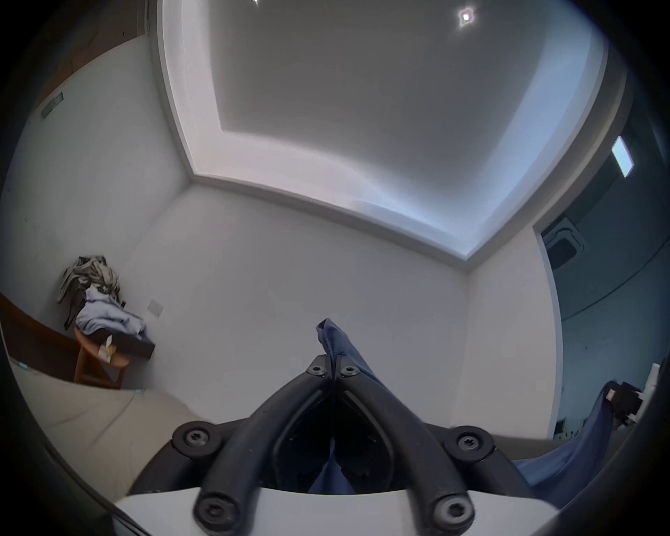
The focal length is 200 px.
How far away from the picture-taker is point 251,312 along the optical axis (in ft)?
4.30

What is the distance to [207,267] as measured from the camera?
1420 mm

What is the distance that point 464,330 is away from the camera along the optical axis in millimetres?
1418

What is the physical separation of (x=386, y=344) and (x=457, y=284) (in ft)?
3.01

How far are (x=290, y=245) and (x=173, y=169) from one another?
1.69m

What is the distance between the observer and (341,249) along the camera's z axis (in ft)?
5.40

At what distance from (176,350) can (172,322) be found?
8.79 inches

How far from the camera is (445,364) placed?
1271mm

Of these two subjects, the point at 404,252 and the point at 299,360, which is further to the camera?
the point at 404,252

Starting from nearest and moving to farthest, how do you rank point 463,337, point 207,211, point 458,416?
point 458,416 → point 463,337 → point 207,211

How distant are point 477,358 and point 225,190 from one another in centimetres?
281.6

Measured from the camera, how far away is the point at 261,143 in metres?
1.55

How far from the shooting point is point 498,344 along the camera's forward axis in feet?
3.27

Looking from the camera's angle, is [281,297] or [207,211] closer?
[281,297]

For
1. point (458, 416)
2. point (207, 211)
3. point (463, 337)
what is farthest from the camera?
point (207, 211)

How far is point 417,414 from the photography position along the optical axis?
108.0cm

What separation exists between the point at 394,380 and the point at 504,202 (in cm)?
165.0

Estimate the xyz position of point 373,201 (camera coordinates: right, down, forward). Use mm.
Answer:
(359, -632, 1768)

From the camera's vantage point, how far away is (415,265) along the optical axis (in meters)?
1.66

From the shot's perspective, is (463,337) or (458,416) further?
(463,337)

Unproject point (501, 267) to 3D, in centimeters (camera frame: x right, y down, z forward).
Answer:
(132.2, -1.6, 122.8)

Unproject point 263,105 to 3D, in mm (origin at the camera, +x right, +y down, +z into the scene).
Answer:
(-589, -1352, 1203)

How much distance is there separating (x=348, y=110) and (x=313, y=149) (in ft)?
1.55
